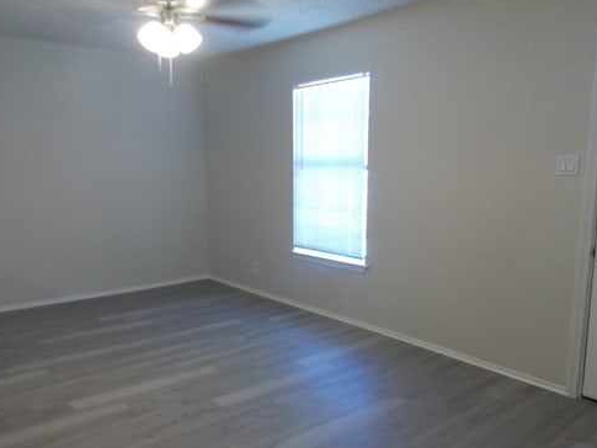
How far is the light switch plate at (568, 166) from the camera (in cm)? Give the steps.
Endpoints: (555, 165), (579, 165)
Actual size ~ 13.5 cm
Size in the image = 579 - 555 = 24 px
Focal length ~ 500 px
Depth = focal length * actual size / size in the image = 500 * 13.5 / 24 = 281.2 cm
